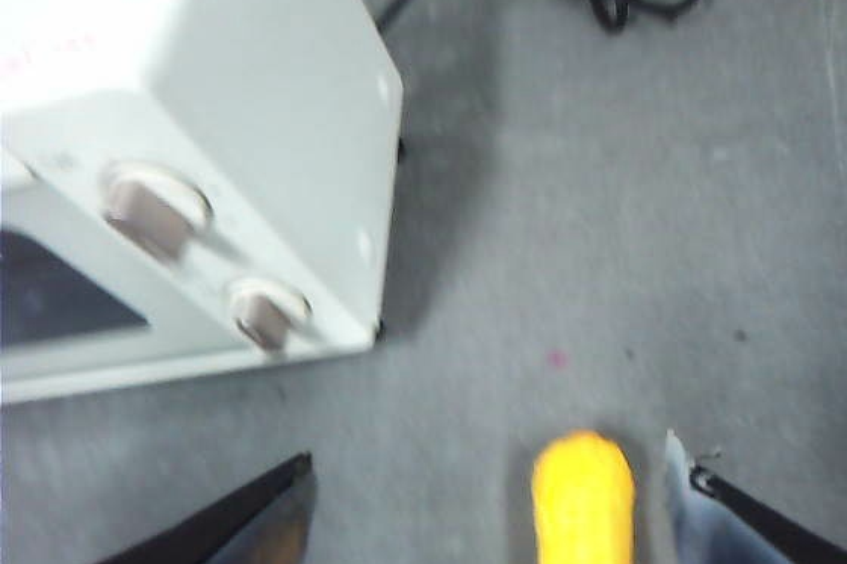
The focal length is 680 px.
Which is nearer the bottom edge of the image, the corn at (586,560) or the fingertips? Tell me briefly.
The corn at (586,560) is nearer the bottom of the image than the fingertips.
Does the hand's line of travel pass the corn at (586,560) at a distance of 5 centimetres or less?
No.
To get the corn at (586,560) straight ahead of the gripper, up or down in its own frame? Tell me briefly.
You'd move down.
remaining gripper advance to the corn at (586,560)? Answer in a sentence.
Measured along the approach axis, the fingertips are short of the corn at (586,560) by 0.117 metres.
